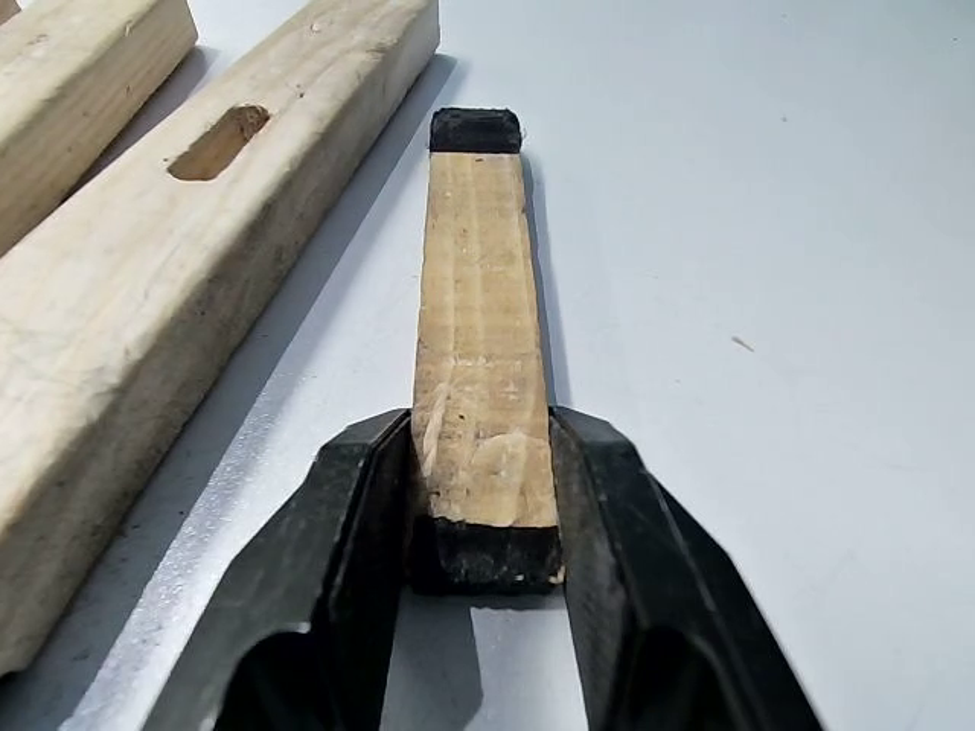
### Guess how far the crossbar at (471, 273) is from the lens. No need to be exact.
12 cm

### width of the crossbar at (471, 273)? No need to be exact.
3 cm

